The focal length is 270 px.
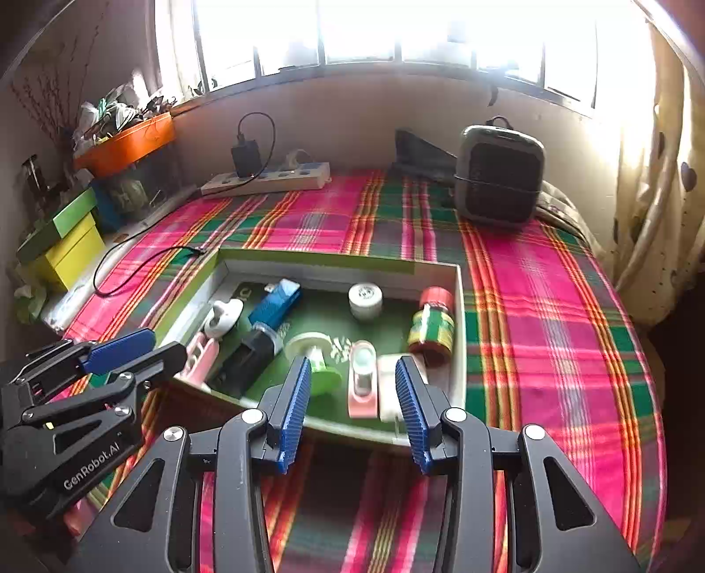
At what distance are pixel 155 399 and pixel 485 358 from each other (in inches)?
11.03

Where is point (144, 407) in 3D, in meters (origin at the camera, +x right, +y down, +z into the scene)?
(-0.181, 0.098, 0.173)

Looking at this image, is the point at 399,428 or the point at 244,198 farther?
the point at 244,198

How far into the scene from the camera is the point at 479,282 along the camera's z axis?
0.25 metres

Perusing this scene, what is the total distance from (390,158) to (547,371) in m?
0.45

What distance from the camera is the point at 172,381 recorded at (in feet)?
0.55

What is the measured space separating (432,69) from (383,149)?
0.19m

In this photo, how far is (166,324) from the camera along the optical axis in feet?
0.66

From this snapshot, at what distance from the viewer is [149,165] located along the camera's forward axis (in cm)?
43.1

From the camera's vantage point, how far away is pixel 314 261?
246 millimetres

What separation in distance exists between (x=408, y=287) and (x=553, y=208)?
0.32 metres

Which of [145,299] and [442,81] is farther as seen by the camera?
[442,81]

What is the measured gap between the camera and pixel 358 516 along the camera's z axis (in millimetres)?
123

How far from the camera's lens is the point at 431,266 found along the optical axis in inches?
8.63

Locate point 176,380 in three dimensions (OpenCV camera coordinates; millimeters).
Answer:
(-124, 59, 158)

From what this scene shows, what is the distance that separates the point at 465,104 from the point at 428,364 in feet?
1.49

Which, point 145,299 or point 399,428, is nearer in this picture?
point 399,428

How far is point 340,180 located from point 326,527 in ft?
1.57

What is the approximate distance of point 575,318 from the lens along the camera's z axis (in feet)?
0.68

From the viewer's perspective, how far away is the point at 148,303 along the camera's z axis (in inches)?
10.46

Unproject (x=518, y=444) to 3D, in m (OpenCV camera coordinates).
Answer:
(0.052, 0.046, 0.063)

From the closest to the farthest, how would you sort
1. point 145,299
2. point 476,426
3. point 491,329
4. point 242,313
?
point 476,426, point 491,329, point 242,313, point 145,299

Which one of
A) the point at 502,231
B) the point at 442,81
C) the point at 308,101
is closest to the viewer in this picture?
the point at 502,231
